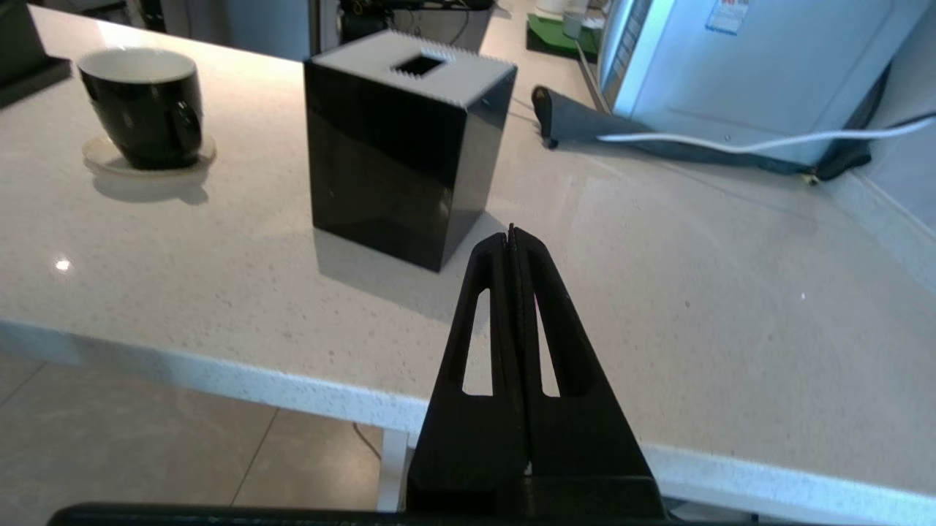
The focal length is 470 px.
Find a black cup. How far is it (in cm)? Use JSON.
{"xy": [142, 103], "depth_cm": 40.7}
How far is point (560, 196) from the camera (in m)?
0.55
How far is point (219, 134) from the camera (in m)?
0.52
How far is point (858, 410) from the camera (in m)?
0.38
